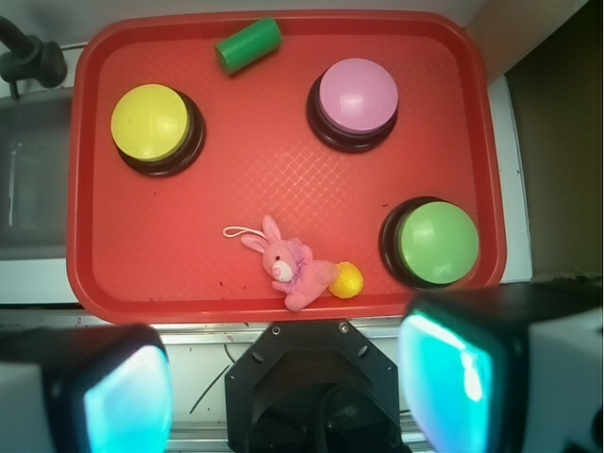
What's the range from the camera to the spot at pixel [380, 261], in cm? 29.6
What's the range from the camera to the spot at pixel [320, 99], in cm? 27.5
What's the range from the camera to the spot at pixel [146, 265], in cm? 29.2
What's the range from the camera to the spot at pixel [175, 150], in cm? 27.9
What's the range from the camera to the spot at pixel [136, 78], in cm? 30.8
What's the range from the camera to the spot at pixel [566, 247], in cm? 26.7
